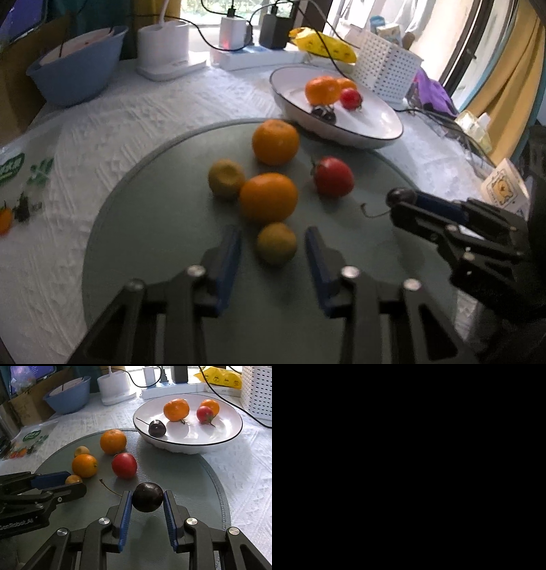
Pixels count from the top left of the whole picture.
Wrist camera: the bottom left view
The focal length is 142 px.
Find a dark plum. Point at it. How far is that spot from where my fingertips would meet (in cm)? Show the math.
Where the fingertips would meet: pixel (148, 496), depth ~ 12.9 cm
Dark plum: pixel (147, 497), depth ~ 11.2 cm
Forward = object depth - fingertip depth = 11.2 - 12.9 = -1.7 cm
Right of the fingertips ~ -0.1 cm
Down from the fingertips ~ -0.5 cm
Total distance = sqrt(forward**2 + right**2 + down**2) = sqrt((-1.7)**2 + (-0.1)**2 + (-0.5)**2) = 1.8 cm
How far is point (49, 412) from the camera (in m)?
0.39
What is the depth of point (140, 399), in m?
0.35
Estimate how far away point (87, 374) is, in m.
0.42
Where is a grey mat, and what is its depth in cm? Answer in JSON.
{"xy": [195, 472], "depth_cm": 16.3}
